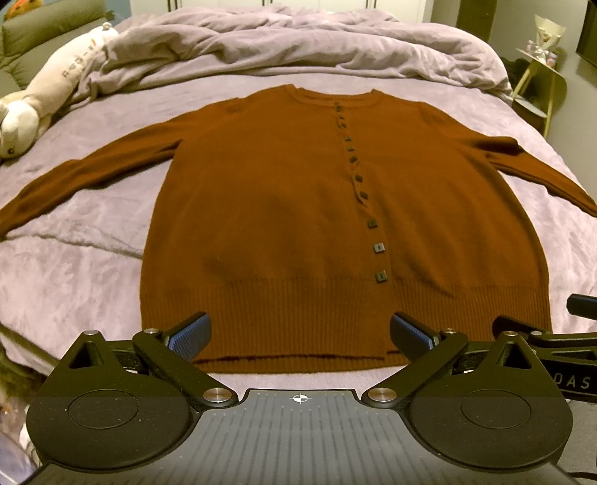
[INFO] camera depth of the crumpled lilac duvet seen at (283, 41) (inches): 22.9
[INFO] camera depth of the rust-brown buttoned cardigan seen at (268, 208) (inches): 11.3
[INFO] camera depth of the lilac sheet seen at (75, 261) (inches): 10.1
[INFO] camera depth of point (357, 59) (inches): 23.9
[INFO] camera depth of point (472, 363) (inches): 3.1
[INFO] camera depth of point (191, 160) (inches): 13.2
